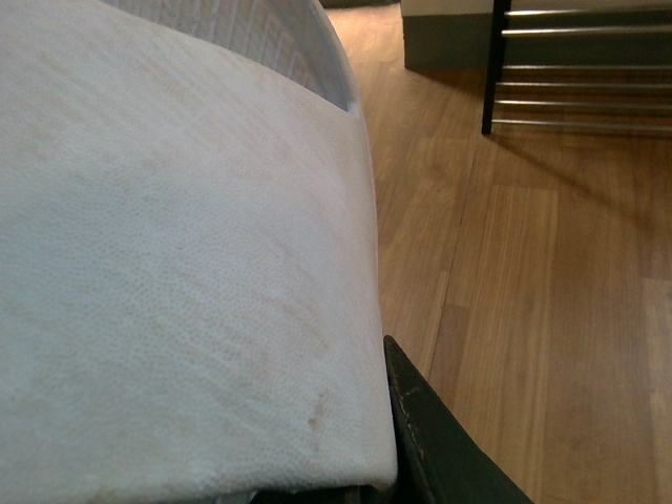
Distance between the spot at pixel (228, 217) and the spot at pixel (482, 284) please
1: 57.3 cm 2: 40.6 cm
1: 57.3 cm

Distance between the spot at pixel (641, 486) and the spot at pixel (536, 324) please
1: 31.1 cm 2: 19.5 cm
2: 19.5 cm

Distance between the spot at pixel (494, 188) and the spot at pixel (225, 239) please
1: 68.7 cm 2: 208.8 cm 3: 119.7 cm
1: 68.7 cm

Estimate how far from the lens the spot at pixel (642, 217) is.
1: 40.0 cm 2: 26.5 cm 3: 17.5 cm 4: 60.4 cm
4: 60.4 cm

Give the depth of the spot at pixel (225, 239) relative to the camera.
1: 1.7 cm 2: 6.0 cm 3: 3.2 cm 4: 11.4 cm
2: 6.0 cm

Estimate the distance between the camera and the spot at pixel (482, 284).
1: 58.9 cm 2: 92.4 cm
1: 58.9 cm

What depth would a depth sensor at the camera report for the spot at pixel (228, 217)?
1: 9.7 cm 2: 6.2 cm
2: 6.2 cm

